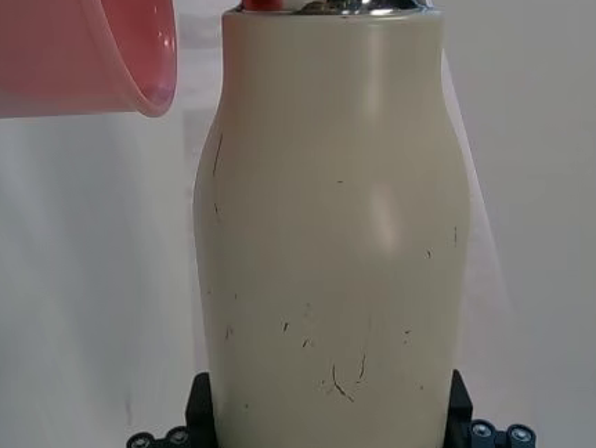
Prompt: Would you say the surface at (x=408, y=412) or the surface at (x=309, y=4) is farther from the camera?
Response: The surface at (x=408, y=412).

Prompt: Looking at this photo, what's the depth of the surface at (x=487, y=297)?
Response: Approximately 53.3 cm.

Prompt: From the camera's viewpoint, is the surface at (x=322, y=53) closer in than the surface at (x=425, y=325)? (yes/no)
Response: Yes.

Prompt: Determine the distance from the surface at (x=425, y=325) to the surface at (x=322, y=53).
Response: Approximately 6.7 cm.

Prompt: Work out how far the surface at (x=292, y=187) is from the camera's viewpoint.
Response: Approximately 11.2 cm.

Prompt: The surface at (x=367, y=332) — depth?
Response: Approximately 12.4 cm.

